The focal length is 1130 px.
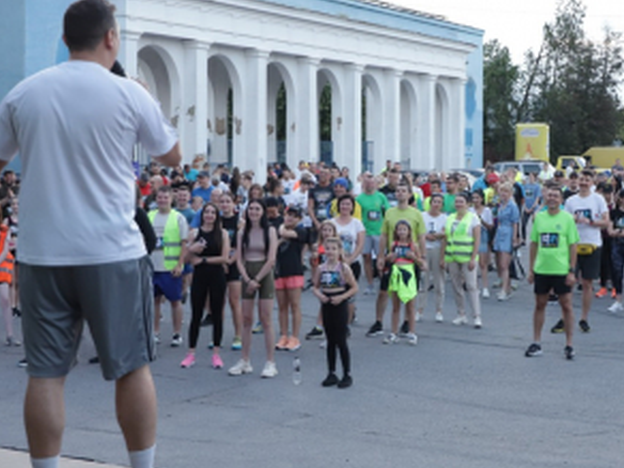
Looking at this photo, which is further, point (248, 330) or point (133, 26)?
point (133, 26)

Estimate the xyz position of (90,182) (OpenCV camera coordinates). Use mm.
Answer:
(-781, -187, 4159)

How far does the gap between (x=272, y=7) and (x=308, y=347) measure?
24.8 meters

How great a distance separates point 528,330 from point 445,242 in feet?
6.04

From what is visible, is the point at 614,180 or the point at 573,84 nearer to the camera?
the point at 614,180

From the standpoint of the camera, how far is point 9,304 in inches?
531

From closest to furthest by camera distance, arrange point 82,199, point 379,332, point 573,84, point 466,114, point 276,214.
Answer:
1. point 82,199
2. point 276,214
3. point 379,332
4. point 466,114
5. point 573,84

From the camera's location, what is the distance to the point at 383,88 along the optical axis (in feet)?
146

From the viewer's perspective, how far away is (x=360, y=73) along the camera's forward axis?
42133 millimetres

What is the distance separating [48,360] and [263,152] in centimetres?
3267

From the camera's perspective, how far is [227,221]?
40.1 ft

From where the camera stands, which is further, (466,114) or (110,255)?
(466,114)

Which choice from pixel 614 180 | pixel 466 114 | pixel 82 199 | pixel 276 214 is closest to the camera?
pixel 82 199

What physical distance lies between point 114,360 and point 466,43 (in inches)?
1834

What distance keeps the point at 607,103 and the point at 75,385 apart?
2726 inches

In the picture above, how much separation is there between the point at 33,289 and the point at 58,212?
29 cm

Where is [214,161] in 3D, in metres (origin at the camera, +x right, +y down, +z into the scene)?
(-3.21, -2.45, 38.46)

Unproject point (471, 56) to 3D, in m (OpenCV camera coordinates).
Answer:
(7.49, -8.38, 52.79)

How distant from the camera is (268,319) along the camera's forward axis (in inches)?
466

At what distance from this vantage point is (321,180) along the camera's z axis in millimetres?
19500

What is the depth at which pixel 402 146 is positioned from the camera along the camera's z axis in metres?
50.0

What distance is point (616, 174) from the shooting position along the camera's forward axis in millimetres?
19925

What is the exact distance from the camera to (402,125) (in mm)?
50727
